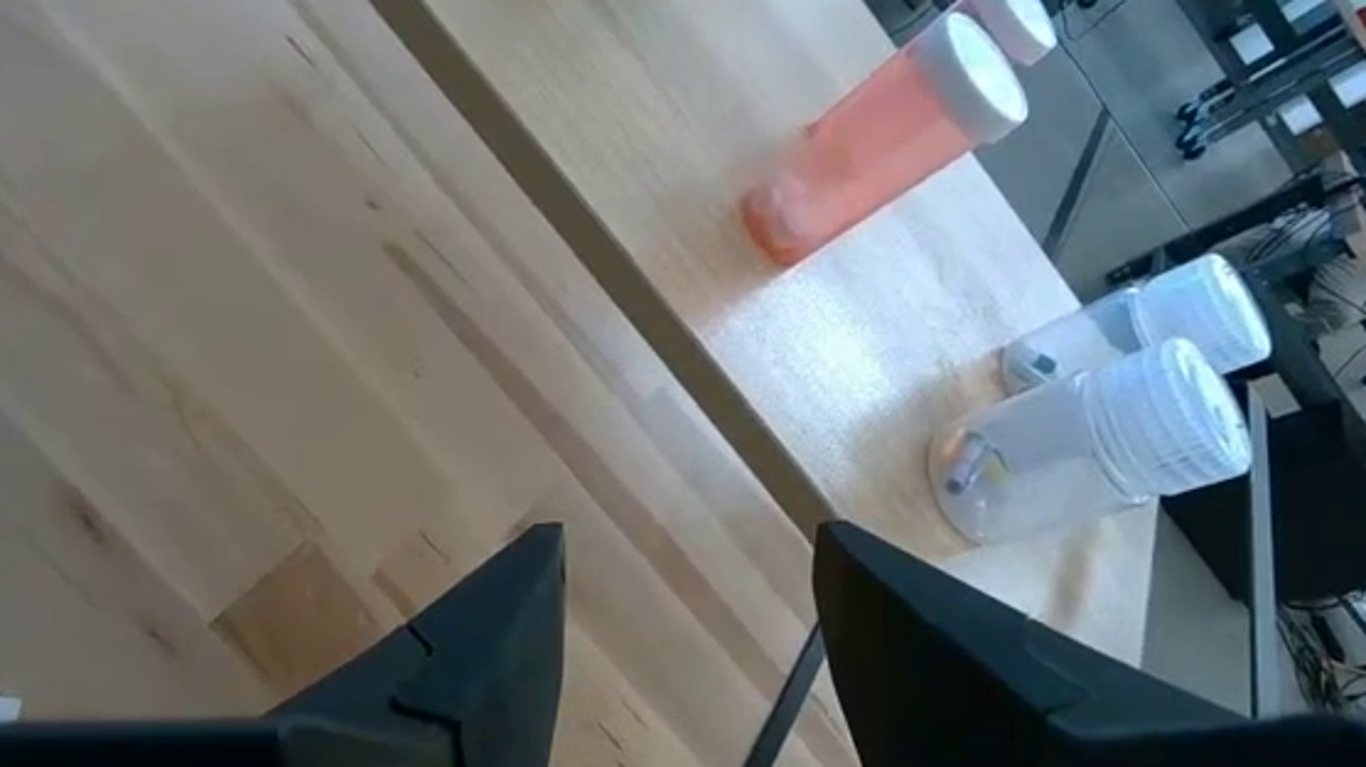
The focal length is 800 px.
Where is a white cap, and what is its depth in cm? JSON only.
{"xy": [1192, 306], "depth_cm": 21.4}
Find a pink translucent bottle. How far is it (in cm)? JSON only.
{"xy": [937, 104], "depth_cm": 16.2}
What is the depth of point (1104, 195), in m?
3.31
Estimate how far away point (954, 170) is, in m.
0.29
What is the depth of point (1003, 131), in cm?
16.3
